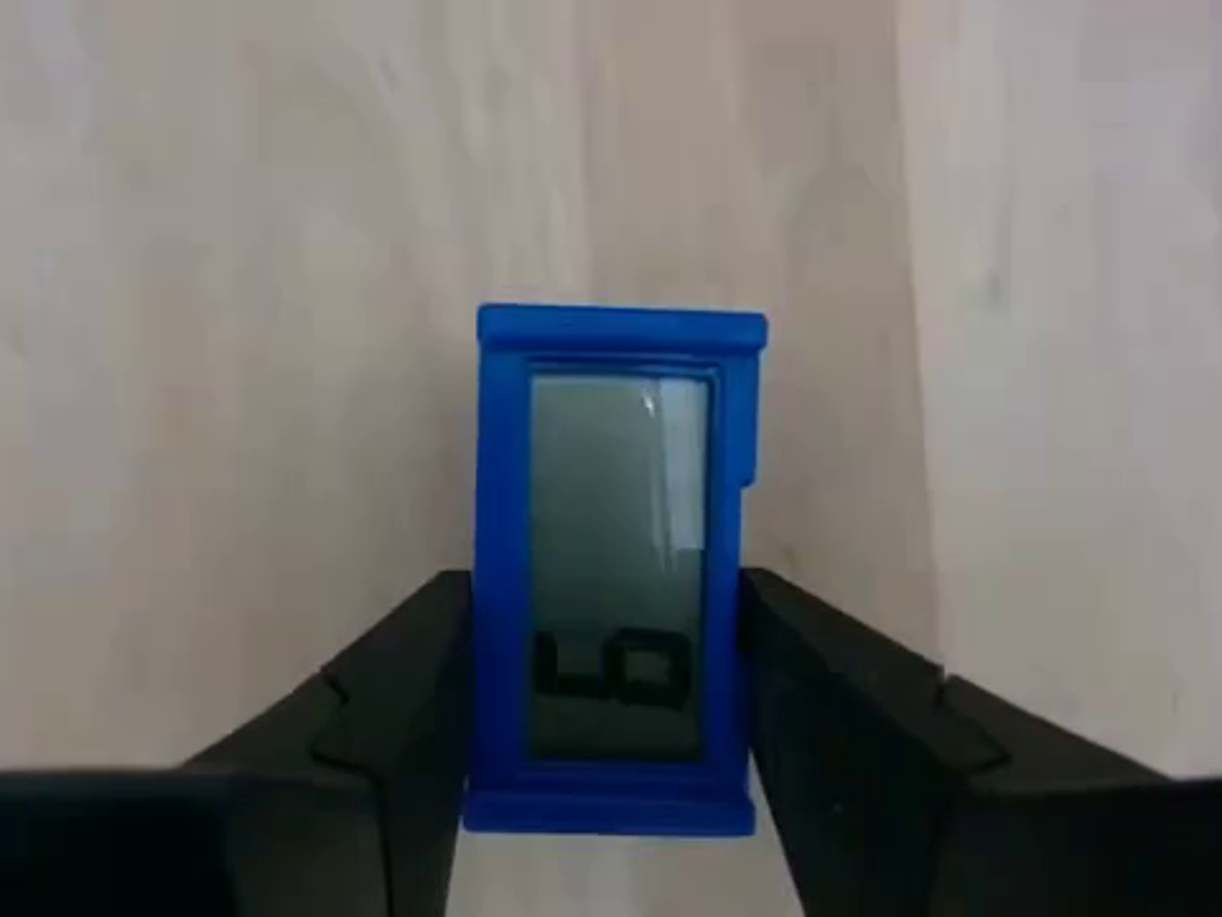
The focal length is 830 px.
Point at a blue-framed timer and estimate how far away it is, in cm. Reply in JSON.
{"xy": [614, 385], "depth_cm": 9.8}
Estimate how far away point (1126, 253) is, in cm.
11.9
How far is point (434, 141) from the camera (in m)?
0.119
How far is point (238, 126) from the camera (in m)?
0.118
